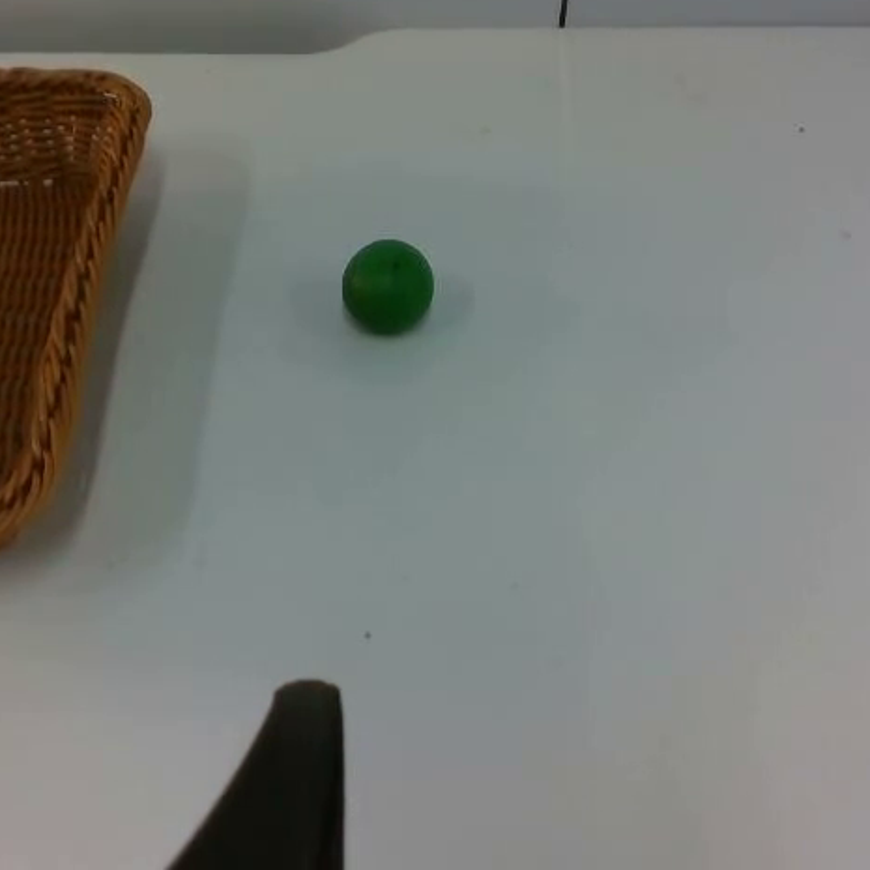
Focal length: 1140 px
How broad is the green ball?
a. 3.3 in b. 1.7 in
b

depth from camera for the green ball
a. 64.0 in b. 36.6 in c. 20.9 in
c

